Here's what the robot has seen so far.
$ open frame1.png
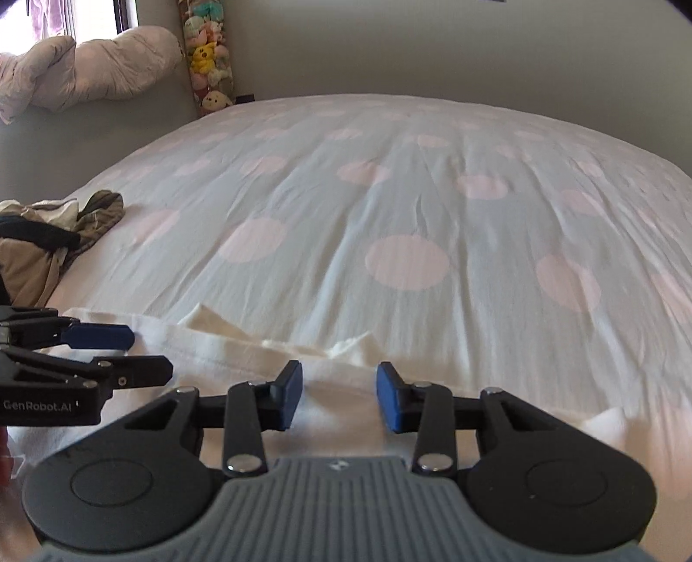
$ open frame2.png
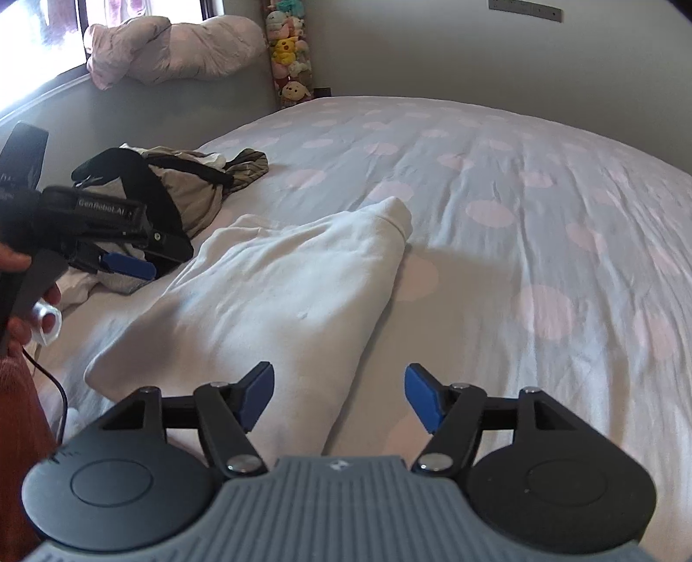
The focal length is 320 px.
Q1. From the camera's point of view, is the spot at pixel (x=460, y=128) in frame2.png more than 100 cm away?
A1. No

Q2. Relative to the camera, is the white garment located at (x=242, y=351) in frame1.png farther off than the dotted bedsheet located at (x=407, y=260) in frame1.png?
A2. No

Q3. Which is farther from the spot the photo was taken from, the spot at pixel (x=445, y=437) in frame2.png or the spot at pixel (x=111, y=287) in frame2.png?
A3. The spot at pixel (x=111, y=287) in frame2.png

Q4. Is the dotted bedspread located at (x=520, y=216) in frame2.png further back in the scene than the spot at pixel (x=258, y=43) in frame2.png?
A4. No

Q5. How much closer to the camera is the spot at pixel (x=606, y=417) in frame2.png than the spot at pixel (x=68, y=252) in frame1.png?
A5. 14.3 cm

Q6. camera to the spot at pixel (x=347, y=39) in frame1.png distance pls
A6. 144.1 cm

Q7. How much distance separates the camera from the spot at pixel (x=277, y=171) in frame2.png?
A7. 57.2 cm

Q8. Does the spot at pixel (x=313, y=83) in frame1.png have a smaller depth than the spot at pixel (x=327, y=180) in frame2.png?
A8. No

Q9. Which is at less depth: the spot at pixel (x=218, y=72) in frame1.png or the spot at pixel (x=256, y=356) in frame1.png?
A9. The spot at pixel (x=256, y=356) in frame1.png

